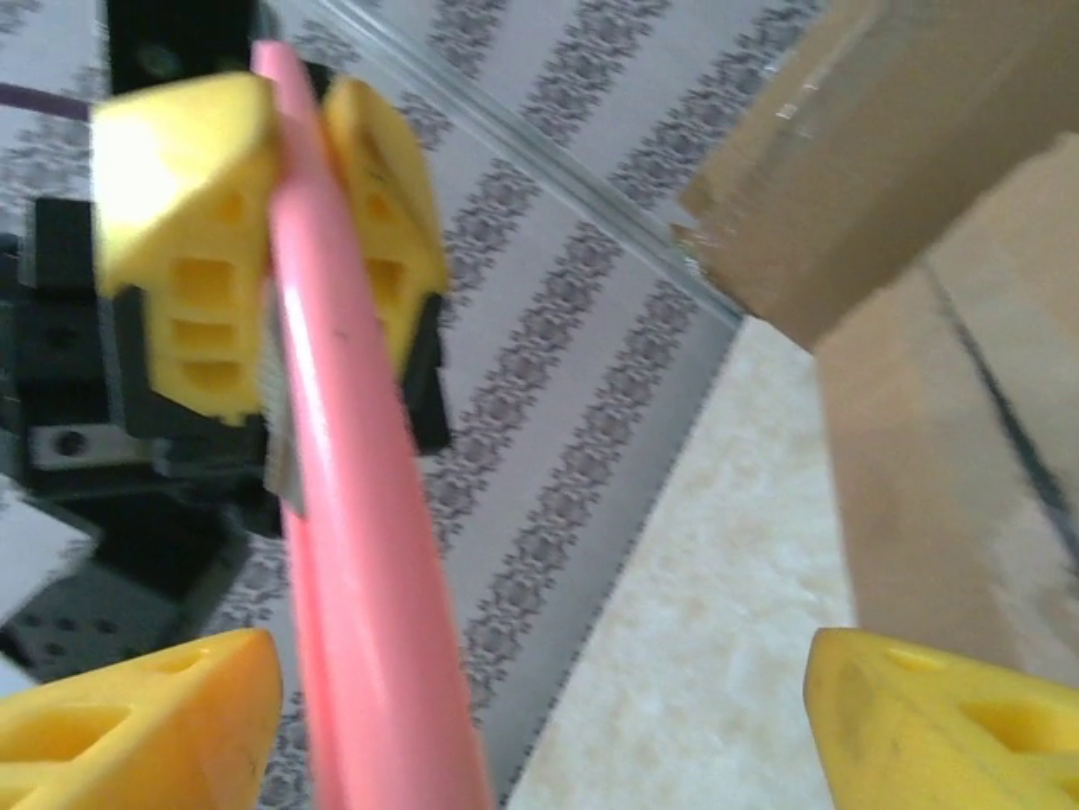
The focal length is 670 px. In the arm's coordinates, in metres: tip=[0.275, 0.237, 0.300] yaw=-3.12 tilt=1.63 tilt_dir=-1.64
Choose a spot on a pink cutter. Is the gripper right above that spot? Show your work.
Pink cutter: pixel (395, 741)
Where the gripper would land: (544, 662)
Error right in the picture ≈ 0.003 m
Error up in the picture ≈ -0.028 m
Picture right, in the arm's axes = (cos(yaw), sin(yaw)) = (cos(-3.12), sin(-3.12)) = (-1.000, -0.022)
Picture up, in the arm's axes = (-sin(yaw), cos(yaw)) = (0.022, -1.000)
Move = error right × picture right + error up × picture up = 0.003 × (-1.000, -0.022) + (-0.028) × (0.022, -1.000) = (-0.004, 0.028) m
New position = tip + move = (0.275, 0.237) + (-0.004, 0.028) = (0.271, 0.265) m
Length of the move = √((-0.004)² + 0.028²) = 0.028 m
Lined up (within 0.02 m)? 0.028 ≥ 0.02, so no
